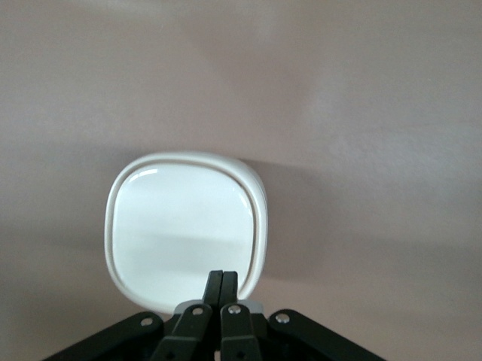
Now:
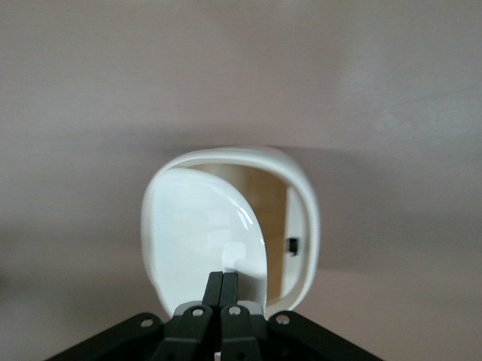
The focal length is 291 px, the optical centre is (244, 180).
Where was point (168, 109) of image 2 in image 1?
[143, 116]
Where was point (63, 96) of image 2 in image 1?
[41, 93]
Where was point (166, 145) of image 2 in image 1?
[137, 150]
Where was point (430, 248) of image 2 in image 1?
[373, 266]
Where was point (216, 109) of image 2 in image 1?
[189, 121]
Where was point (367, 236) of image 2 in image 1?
[318, 251]
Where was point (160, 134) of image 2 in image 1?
[132, 139]
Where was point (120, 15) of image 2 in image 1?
[107, 25]
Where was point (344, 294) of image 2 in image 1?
[294, 306]
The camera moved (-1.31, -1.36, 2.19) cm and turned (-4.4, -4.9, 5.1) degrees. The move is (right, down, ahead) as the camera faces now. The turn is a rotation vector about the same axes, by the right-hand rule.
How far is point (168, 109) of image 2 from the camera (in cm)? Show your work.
Match in image 1: (143, 116)
Lens distortion: small
Without the rotation = (143, 116) rotated by (4.4, 4.9, -5.1) degrees = (162, 102)
Shift in y = 102 - 109 = -7 px, too small to triangulate
Depth ≈ 34.3 cm
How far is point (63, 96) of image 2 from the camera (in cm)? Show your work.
Match in image 1: (41, 93)
Lens distortion: small
Without the rotation = (41, 93) rotated by (4.4, 4.9, -5.1) degrees = (64, 91)
Shift in y = 91 - 96 = -5 px, too small to triangulate
Depth ≈ 36.6 cm
